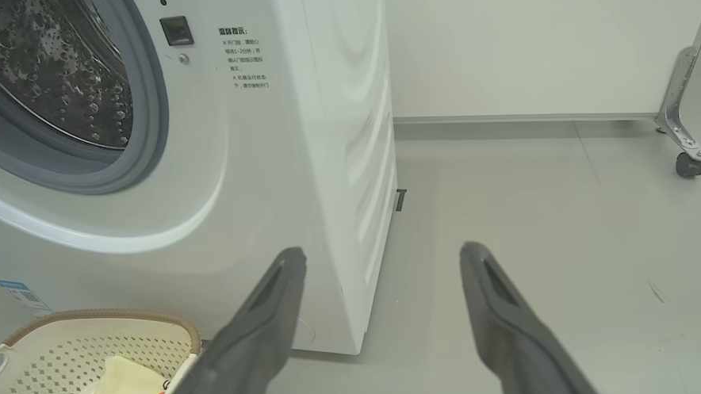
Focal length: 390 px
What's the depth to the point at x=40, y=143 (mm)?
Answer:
480
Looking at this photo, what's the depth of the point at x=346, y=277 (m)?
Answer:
0.465
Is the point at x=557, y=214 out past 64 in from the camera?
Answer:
no
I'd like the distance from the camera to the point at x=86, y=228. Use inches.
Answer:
20.4
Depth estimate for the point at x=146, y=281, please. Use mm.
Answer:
529
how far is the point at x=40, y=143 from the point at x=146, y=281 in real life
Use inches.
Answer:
8.0
